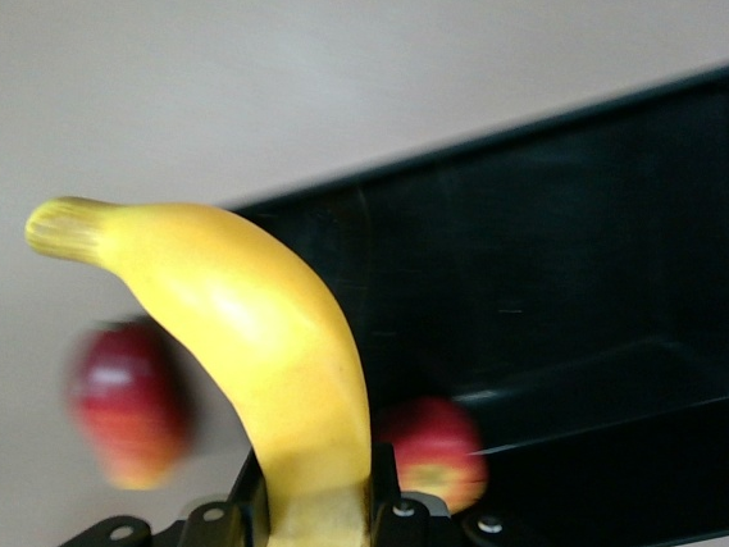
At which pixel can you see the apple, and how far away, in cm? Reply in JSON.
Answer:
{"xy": [433, 452], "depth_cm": 29.0}

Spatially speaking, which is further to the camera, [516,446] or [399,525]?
[516,446]

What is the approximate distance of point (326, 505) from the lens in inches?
5.44

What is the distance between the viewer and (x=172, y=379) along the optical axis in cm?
32.4

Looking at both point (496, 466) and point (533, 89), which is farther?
point (496, 466)

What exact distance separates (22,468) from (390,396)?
0.962 feet

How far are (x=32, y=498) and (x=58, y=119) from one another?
0.30 m

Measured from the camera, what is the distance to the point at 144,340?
0.31 meters

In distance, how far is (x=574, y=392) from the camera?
35.7cm

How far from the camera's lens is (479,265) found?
1.088 ft

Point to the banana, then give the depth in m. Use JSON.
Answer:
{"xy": [262, 343], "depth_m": 0.122}

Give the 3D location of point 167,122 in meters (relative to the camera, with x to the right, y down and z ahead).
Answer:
(-0.124, -0.095, 0.309)

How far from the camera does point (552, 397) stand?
1.175 feet

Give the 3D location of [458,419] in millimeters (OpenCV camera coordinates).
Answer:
(58, 90, 305)

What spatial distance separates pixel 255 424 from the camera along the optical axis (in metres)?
0.13

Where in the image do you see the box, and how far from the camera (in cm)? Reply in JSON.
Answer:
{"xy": [606, 293], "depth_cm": 33.7}

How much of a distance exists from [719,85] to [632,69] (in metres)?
0.05

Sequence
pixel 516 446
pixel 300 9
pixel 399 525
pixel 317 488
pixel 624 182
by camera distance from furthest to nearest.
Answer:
pixel 516 446, pixel 624 182, pixel 300 9, pixel 317 488, pixel 399 525

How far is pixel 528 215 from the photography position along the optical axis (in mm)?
323

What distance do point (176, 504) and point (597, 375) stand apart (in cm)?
33.5
